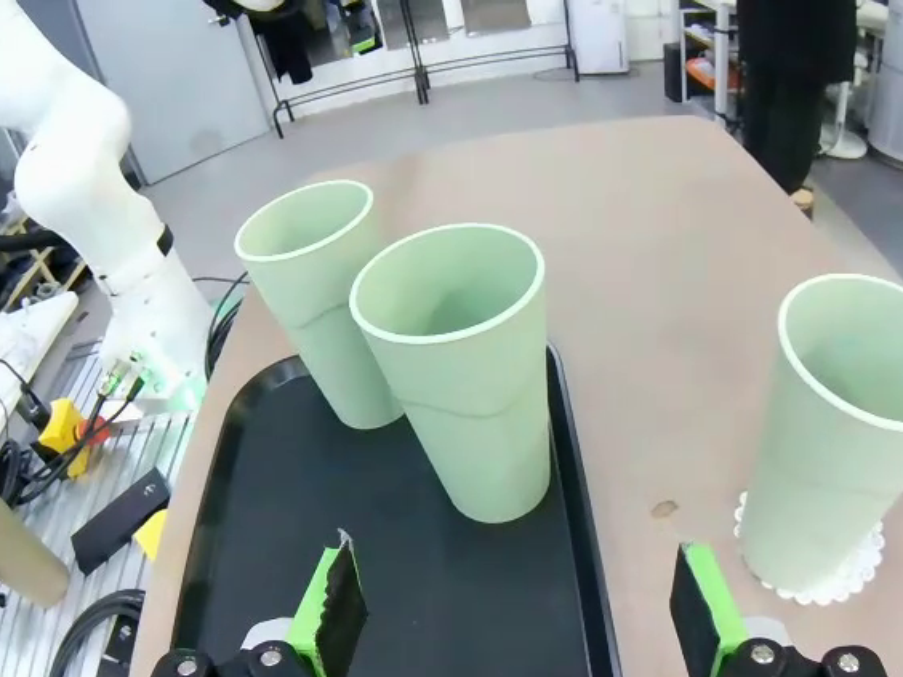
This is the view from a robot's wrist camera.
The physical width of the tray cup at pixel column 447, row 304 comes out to 7.2 centimetres.
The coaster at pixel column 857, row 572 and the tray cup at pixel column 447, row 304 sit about 27.7 centimetres from each other.
